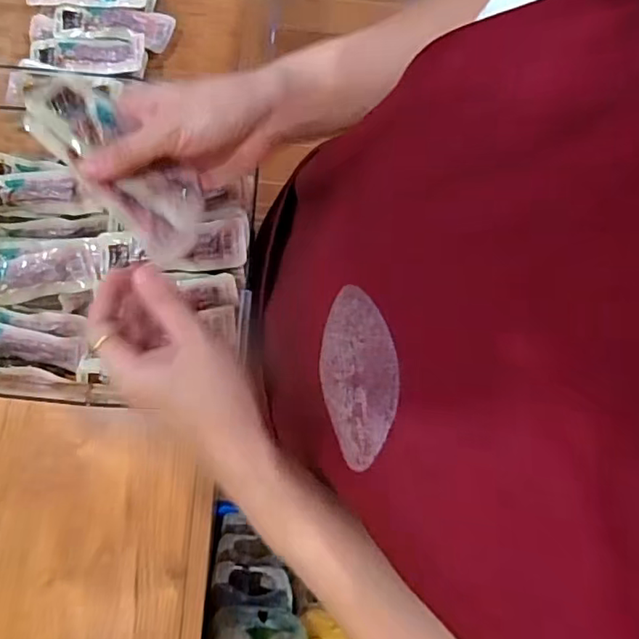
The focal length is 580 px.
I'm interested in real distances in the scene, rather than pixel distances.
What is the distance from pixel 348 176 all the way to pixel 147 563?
1.410 feet

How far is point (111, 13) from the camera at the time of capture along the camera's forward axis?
20.10 inches

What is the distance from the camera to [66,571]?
0.531 meters

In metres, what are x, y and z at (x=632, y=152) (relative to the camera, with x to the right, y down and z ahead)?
(0.086, -0.048, 0.170)

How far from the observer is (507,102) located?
198mm

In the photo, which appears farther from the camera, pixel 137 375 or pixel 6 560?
pixel 6 560

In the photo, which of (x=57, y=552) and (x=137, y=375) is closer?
(x=137, y=375)

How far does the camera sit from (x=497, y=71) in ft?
0.664

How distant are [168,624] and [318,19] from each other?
134.1 centimetres

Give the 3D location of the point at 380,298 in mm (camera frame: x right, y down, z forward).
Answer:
(23, -9, 231)

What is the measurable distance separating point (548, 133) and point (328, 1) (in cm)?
142.0

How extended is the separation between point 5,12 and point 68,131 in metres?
0.331

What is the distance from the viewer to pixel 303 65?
31.5cm

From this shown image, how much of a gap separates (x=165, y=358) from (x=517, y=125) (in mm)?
198

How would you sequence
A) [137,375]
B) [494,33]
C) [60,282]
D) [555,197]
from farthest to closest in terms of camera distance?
1. [60,282]
2. [137,375]
3. [494,33]
4. [555,197]

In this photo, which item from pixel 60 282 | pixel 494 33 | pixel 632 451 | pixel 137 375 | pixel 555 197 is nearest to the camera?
pixel 632 451

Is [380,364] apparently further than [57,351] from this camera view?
No

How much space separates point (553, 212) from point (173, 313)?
19.3cm

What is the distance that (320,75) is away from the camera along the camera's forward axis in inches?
12.49

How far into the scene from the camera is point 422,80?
233mm

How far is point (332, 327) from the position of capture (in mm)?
272

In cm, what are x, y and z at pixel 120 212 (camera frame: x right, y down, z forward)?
(-12.1, -6.5, 33.0)

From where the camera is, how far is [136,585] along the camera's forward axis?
54.4cm
